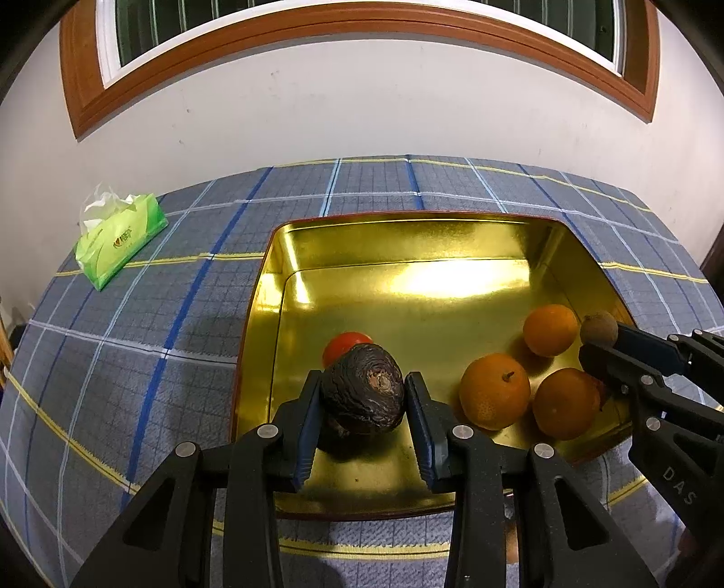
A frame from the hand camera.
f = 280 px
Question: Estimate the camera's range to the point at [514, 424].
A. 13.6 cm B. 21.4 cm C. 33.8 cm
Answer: A

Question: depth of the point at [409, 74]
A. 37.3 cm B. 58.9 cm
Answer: A

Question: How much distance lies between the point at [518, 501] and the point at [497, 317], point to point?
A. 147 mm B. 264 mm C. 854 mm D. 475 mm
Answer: A

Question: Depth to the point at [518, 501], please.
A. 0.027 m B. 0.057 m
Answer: B

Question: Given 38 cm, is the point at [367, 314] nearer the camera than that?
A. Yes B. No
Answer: A

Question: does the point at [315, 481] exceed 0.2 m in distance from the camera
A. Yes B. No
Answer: B

